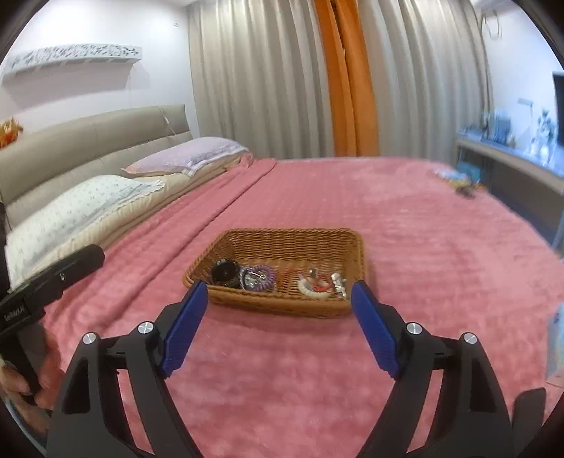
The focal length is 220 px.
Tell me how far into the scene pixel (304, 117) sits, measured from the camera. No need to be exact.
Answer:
181 centimeters
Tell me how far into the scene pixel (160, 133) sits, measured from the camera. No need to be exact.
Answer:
133 centimeters
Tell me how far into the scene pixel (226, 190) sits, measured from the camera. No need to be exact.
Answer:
94 centimeters
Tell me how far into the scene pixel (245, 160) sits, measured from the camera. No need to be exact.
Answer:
135 centimeters
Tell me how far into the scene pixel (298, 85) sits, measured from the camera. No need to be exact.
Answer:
168 centimeters
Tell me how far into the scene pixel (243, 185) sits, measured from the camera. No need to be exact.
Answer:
96 centimeters
